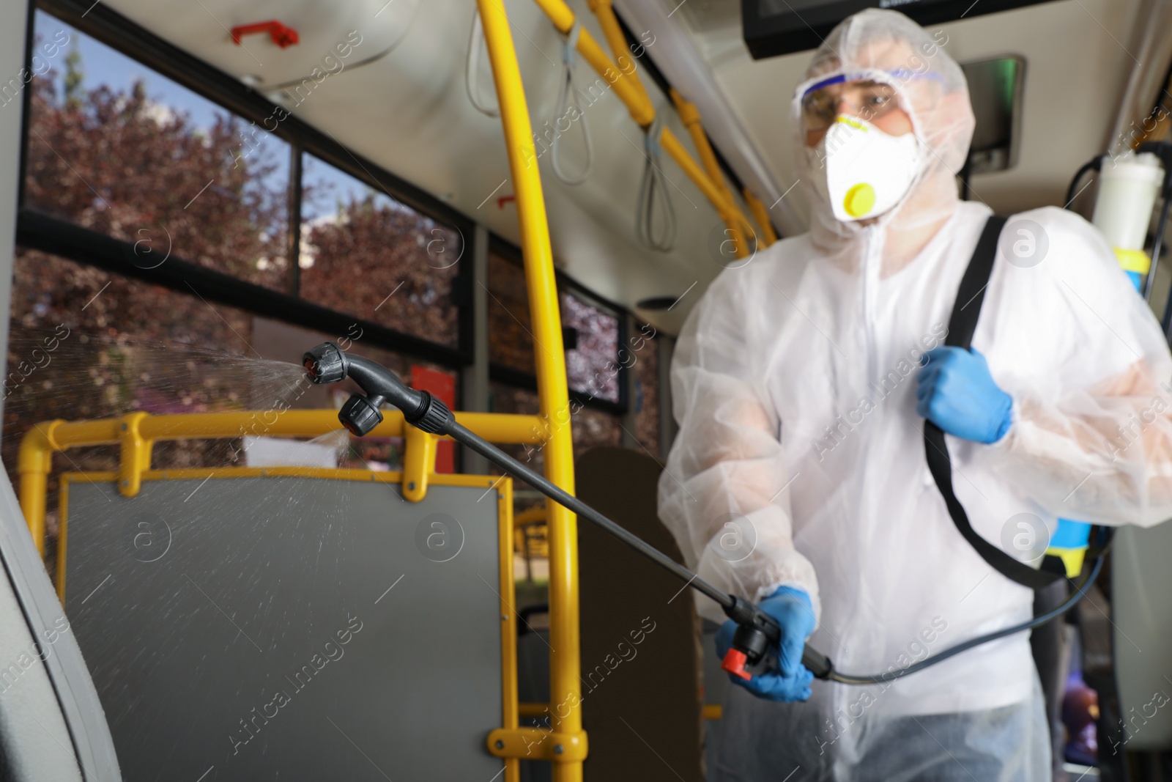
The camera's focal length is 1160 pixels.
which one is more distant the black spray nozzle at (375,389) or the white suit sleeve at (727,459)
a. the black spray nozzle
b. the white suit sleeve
b.

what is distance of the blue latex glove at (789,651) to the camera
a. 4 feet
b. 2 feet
a.

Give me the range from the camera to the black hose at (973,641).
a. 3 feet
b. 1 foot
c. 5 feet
c.

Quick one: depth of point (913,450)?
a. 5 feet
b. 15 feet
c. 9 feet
a.

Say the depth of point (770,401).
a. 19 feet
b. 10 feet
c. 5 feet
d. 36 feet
c.

